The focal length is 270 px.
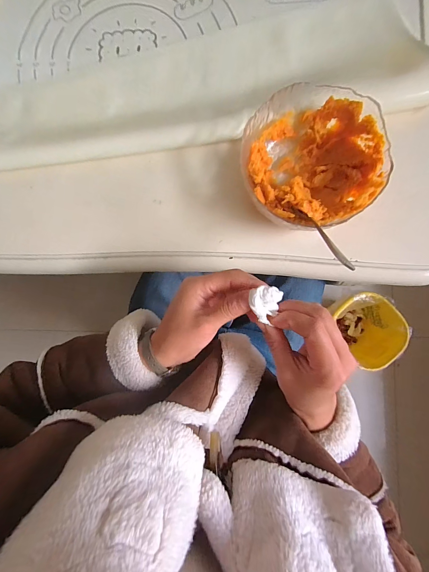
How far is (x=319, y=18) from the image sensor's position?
1.159 feet

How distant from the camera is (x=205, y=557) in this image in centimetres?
20.2

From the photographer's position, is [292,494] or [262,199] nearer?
[292,494]

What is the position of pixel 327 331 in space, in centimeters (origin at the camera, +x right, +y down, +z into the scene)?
(9.6, 3.9, 22.8)

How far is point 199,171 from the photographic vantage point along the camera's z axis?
357 millimetres

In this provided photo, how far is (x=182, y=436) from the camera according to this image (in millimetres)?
200

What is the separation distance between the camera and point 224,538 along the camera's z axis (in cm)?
18.8

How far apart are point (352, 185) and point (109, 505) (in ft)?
1.191

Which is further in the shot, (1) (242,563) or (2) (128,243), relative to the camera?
(2) (128,243)

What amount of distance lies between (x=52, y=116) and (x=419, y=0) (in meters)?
0.501

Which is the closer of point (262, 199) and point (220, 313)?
point (220, 313)

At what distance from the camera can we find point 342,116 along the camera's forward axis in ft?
0.990

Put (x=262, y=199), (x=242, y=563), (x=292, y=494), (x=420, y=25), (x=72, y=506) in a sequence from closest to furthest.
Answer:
(x=72, y=506) → (x=242, y=563) → (x=292, y=494) → (x=262, y=199) → (x=420, y=25)

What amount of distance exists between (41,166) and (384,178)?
41.9 cm

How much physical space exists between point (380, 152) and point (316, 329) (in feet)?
0.702

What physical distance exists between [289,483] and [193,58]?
0.499 m

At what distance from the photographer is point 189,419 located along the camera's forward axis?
0.232m

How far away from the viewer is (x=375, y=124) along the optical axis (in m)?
0.287

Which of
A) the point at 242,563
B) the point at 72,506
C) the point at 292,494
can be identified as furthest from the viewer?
the point at 292,494

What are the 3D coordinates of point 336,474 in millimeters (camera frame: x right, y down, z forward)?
(111, 171, 242)

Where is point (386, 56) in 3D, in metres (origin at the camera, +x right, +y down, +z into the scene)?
(0.212, -0.282, 0.328)

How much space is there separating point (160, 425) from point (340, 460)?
0.658ft

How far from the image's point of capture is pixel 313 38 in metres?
0.353
